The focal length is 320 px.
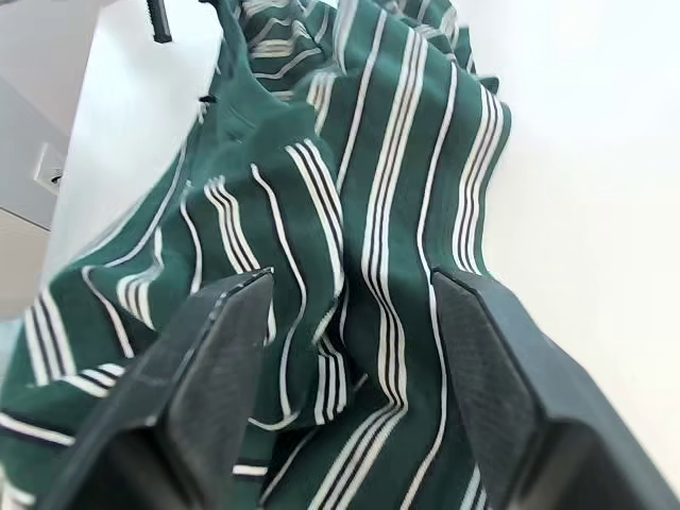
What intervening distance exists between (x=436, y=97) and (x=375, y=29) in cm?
4.9

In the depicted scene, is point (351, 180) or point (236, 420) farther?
point (351, 180)

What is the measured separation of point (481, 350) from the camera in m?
0.07

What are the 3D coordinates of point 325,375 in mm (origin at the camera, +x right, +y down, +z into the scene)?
(-8, 42, 127)

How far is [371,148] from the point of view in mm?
154

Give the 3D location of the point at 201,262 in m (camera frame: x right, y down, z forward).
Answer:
(-0.063, -0.002, 0.141)

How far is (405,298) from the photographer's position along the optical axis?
12.1 cm

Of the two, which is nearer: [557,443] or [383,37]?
[557,443]

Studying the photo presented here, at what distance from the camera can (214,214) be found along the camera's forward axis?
0.14 meters

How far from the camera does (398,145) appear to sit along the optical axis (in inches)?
6.17

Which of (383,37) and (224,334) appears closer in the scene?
(224,334)

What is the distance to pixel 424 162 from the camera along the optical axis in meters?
0.16

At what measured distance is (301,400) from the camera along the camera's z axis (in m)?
0.12

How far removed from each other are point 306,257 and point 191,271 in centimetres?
5.5

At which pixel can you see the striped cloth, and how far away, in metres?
[351, 191], 0.147 metres

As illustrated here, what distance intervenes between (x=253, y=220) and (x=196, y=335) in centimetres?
8.2

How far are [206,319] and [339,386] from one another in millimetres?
74

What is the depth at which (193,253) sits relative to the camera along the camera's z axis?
0.476 ft
